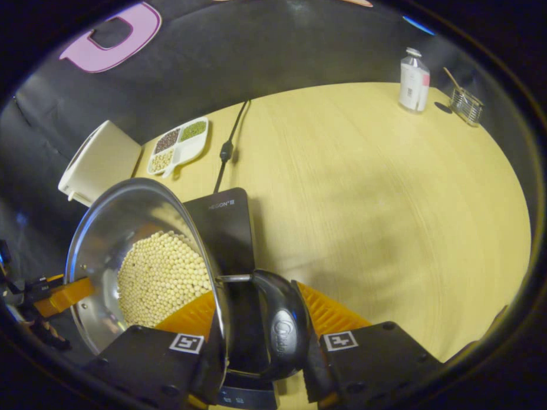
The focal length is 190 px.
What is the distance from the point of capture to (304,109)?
348 millimetres

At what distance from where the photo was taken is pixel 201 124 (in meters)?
0.368

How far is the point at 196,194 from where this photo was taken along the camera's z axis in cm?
30.0

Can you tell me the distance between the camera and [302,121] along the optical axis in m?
0.329

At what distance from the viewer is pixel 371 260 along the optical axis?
0.194 meters

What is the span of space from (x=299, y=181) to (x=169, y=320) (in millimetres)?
242

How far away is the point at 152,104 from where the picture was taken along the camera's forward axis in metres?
0.331

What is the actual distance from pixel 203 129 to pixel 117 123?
10.00 inches

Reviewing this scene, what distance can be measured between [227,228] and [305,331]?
0.141 m

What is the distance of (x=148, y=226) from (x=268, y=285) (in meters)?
0.177

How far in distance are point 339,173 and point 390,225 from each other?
11.0 centimetres

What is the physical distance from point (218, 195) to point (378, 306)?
0.801 ft

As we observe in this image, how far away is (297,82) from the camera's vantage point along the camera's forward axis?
1.226ft

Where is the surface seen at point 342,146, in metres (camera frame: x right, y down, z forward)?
(0.113, -0.107, 0.280)

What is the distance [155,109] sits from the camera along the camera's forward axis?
1.147ft

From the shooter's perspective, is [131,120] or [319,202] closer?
[319,202]

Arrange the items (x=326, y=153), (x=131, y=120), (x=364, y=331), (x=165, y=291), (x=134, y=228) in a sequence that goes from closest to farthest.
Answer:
(x=364, y=331) → (x=165, y=291) → (x=134, y=228) → (x=326, y=153) → (x=131, y=120)

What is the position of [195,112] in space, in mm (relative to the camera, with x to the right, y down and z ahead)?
(-196, -276, 409)

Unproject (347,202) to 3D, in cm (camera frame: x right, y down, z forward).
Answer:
(9.8, -0.4, 23.6)

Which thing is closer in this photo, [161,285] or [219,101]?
[161,285]

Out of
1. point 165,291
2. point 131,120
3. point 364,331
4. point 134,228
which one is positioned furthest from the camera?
point 131,120

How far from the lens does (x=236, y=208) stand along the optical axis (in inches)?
8.05

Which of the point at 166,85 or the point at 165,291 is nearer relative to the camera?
the point at 165,291
